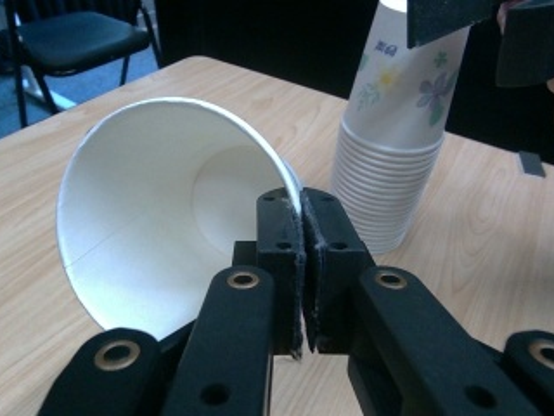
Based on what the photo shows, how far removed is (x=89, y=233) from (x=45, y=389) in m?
0.147

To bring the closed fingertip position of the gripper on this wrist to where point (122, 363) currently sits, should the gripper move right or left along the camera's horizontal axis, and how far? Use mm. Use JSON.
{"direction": "left", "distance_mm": 27}

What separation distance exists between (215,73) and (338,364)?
0.461m

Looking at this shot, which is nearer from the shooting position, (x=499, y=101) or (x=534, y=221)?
(x=534, y=221)

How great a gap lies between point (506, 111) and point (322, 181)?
89.9cm

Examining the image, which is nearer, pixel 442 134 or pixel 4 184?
pixel 442 134

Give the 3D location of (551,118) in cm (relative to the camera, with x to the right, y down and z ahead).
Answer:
(70.9, -23.1, 100.1)

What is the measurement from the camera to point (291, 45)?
1.222 m

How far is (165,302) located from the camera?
156 millimetres

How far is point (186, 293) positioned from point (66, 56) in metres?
1.112

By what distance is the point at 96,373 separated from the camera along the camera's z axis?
50mm

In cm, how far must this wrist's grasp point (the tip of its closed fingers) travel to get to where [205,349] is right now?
6.2

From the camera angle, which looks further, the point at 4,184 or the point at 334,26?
the point at 334,26

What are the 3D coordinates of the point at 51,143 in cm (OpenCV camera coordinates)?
(-25.2, -7.2, 40.4)

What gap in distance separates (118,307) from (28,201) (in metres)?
0.262

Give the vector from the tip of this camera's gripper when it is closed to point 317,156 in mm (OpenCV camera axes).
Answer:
(39, -63, 303)

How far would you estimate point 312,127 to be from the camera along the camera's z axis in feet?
1.513

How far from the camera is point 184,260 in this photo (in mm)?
166

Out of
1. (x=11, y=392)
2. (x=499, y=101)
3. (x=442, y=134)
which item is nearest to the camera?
(x=11, y=392)

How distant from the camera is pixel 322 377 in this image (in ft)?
0.772

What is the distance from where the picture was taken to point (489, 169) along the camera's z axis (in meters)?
0.422

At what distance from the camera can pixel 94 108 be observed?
1.526 ft

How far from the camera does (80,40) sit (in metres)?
1.088

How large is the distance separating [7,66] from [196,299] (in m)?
2.288

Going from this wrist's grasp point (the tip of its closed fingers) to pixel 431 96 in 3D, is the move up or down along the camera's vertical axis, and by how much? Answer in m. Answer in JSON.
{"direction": "up", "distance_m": 0.074}

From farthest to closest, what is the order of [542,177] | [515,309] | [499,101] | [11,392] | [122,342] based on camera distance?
1. [499,101]
2. [542,177]
3. [515,309]
4. [11,392]
5. [122,342]

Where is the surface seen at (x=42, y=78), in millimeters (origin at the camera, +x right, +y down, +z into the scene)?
(-653, -359, 1003)
